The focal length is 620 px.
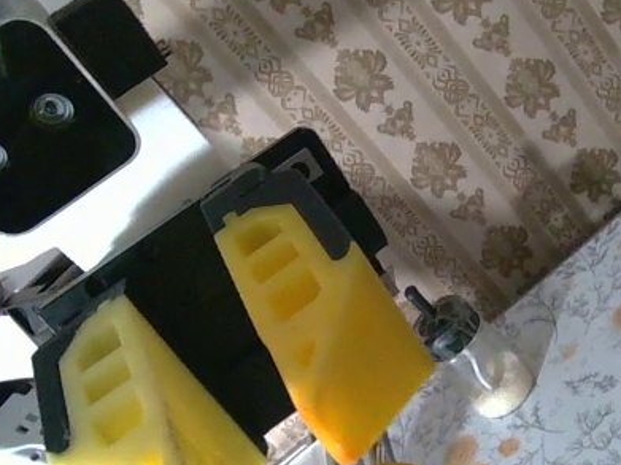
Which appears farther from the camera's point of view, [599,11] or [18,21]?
[599,11]

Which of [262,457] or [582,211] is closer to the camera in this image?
[262,457]

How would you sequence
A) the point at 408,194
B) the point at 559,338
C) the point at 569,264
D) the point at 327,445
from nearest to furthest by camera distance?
1. the point at 327,445
2. the point at 559,338
3. the point at 569,264
4. the point at 408,194

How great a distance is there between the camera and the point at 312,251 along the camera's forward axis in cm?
13.2

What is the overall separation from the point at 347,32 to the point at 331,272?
0.594m

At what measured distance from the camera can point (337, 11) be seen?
0.669m

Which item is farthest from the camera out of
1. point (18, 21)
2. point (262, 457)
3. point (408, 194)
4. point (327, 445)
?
point (408, 194)

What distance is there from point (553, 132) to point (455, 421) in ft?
1.169

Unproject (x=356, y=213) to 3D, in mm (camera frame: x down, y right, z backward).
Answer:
(-6, 14, -184)

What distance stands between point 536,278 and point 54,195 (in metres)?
0.700

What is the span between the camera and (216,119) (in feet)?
2.278

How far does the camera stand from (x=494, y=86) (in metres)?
0.696

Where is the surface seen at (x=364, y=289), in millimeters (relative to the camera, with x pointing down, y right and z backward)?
(11, 11, -121)

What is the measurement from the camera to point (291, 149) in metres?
0.188

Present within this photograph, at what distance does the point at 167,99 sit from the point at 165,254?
0.136ft

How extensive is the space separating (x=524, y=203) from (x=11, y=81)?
0.675m

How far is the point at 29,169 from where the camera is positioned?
153mm

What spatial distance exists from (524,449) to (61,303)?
45.1cm

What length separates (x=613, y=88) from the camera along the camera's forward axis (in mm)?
701

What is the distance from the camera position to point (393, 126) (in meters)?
0.703

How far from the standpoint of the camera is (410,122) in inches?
27.68

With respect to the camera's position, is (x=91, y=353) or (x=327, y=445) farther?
(x=91, y=353)

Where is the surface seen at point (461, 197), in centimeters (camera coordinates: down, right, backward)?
(-4.1, 18.0, -72.8)
